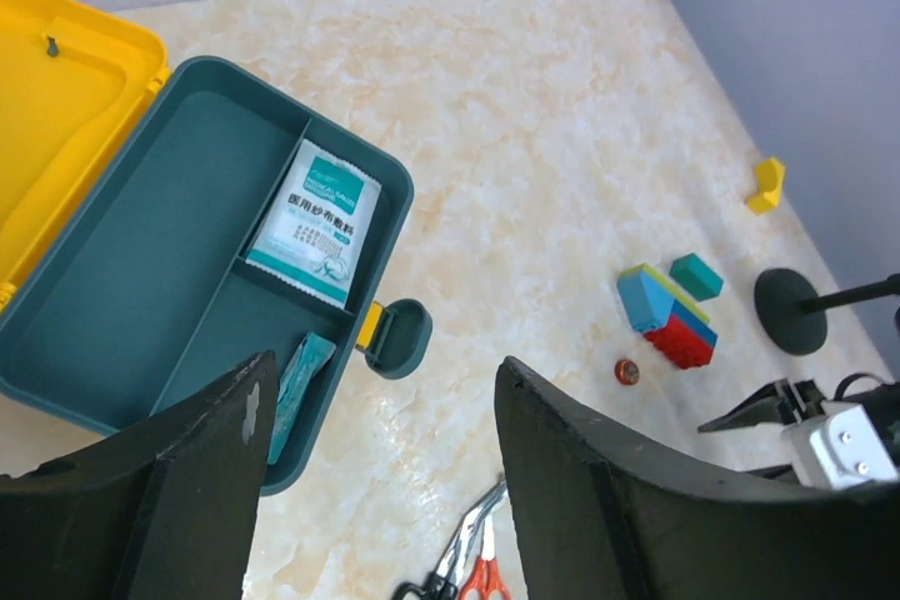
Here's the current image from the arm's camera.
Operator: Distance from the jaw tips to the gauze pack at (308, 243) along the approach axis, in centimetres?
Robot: Along where the gripper points, the separation between its tips and the gauze pack at (308, 243) is 14.4cm.
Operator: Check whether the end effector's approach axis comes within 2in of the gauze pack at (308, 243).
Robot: no
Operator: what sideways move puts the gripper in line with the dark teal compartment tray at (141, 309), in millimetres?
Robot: Lining my fingers up with the dark teal compartment tray at (141, 309) takes a sideways move of 127mm left.
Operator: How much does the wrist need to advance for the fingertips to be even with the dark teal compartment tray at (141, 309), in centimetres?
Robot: Projected onto the approach axis, the distance from the fingertips to the dark teal compartment tray at (141, 309) comes to 9.9cm.
